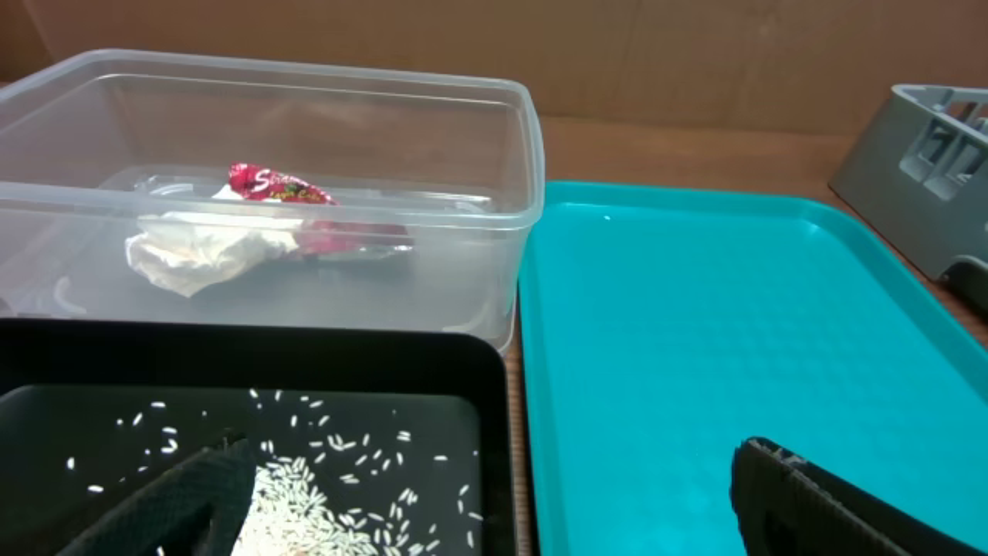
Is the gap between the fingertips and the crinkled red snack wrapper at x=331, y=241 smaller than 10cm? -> no
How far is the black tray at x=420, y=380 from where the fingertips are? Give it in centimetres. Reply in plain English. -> The Euclidean distance from the gripper fingertips to the black tray is 18.0cm.
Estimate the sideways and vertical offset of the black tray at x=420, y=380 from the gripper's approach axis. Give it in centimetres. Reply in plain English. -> The in-plane displacement from the gripper axis to the black tray at x=420, y=380 amounts to 4.0cm left and 9.5cm down.
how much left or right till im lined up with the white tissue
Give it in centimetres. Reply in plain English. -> The arm's lateral step to align the jaws with the white tissue is 16.0cm left.
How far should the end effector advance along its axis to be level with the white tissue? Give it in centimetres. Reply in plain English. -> Looking down the gripper's axis, the fingertips are behind the white tissue by 17.3cm.
